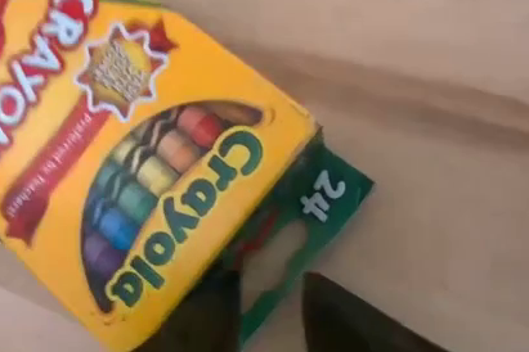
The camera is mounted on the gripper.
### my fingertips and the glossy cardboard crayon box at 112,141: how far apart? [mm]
55 mm

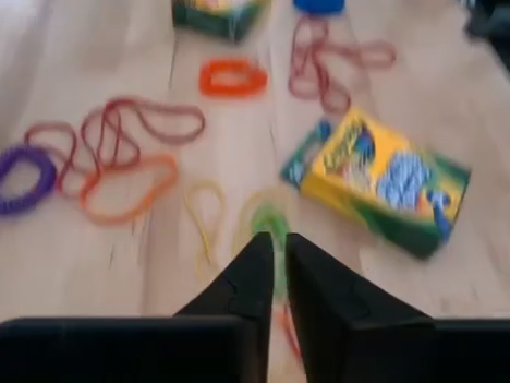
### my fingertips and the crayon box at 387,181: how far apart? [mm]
156 mm

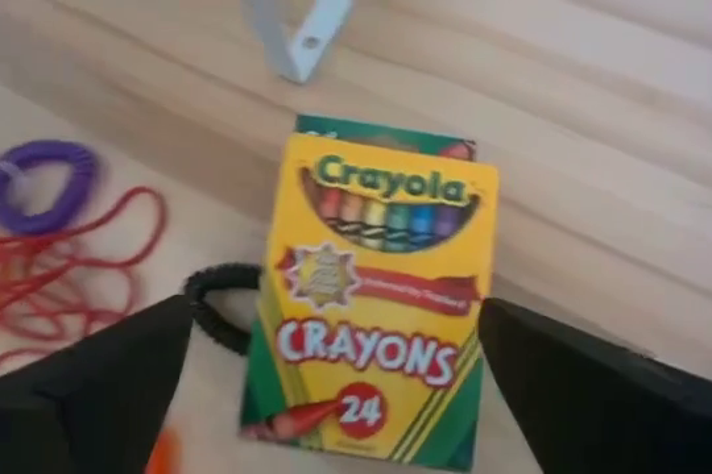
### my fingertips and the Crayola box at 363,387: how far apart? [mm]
29 mm

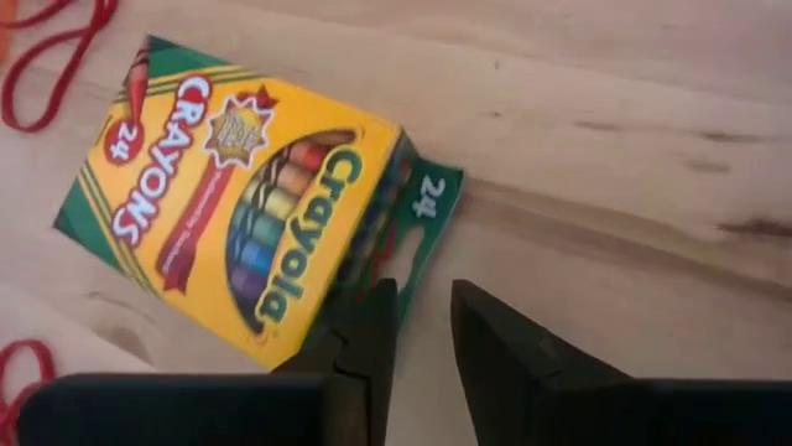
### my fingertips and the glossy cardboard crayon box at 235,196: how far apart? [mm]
60 mm

